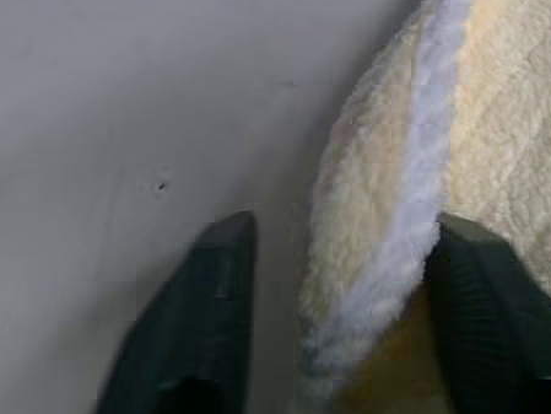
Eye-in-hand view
Input: Pixel x=329, y=263 vs pixel x=536, y=144: is the first one farther from the camera? (yes/no)
Output: no
Input: What is the distance between the camera and pixel x=545, y=10, in cm?
Output: 10.9 cm
Input: What's the range from the camera to pixel x=439, y=111, in cm?
Output: 8.1 cm
Input: Can you tell me which is farther away, pixel x=5, y=408 or pixel x=168, y=41?
Output: pixel x=168, y=41
Input: Give an estimate of the distance between pixel x=536, y=144 and pixel x=329, y=263. Use cm.
Output: 5.4 cm
